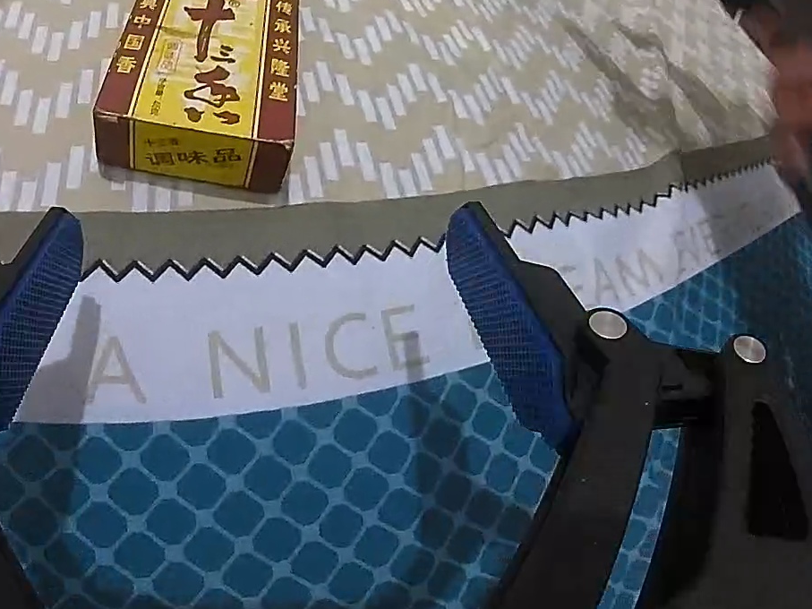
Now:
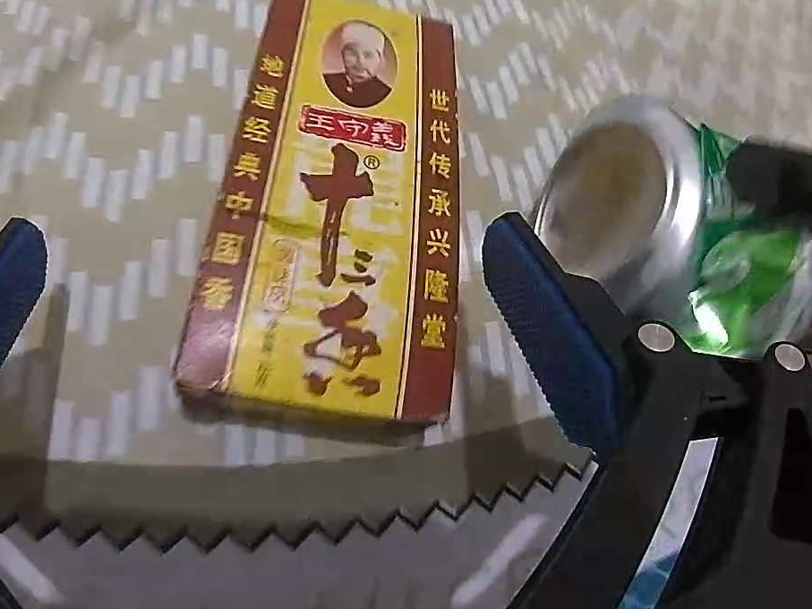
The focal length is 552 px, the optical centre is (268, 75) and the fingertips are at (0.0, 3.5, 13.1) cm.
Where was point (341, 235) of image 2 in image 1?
[211, 37]
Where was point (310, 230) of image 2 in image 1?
[189, 34]
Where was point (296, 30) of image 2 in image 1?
out of view
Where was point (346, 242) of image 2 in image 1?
[215, 40]
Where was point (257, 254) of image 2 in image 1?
[153, 44]
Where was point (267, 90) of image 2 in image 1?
out of view
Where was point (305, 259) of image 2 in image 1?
[186, 48]
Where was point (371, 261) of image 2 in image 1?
[232, 51]
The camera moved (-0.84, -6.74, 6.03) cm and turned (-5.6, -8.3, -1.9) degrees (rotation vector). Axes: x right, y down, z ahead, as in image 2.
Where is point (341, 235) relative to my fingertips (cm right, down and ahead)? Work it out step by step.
Match in image 1: (211, 37)
Lens distortion: small
Corrected for the turn = (211, 37) rotated by (5.6, 8.3, 1.9) degrees = (293, -18)
Shift in y = -18 − 235 = -253 px
Pixels from centre = -18 − 75 = -93 px
Depth = (focal length × move down − pixels from centre × move ahead) / shift = (552 × (-6.74) − (-93) × 6.03) / (-253) = (-3720.48 − (-560.79)) / (-253) = -3159.69 / (-253) = 12.5 cm
Right of the camera = (x − centre x) × depth / focal length = (341 − 268) × 12.5 / 552 = 1.7 cm
Down from the camera = (y − centre y) × depth / focal length = (235 − 75) × 12.5 / 552 = 3.6 cm
From the fingertips = (right, down, depth) − fingertips = (1.7, 3.6, 12.5) − (0.0, 3.5, 13.1) = (1.7, 0.1, -0.6) cm
Is that point where the fingertips would close? yes
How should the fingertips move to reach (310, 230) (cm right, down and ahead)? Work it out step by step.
Match in image 1: (189, 34)
Lens distortion: small
Corrected for the turn = (189, 34) rotated by (5.6, 8.3, 1.9) degrees = (271, -22)
Shift in y = -22 − 230 = -252 px
Pixels from centre = -22 − 75 = -97 px
Depth = (focal length × move down − pixels from centre × move ahead) / shift = (552 × (-6.74) − (-97) × 6.03) / (-252) = (-3720.48 − (-584.91)) / (-252) = -3135.57 / (-252) = 12.4 cm
Right of the camera = (x − centre x) × depth / focal length = (310 − 268) × 12.4 / 552 = 0.9 cm
Down from the camera = (y − centre y) × depth / focal length = (230 − 75) × 12.4 / 552 = 3.5 cm
From the fingertips = (right, down, depth) − fingertips = (0.9, 3.5, 12.4) − (0.0, 3.5, 13.1) = (0.9, 0.0, -0.7) cm
Is that point where the fingertips would close? yes
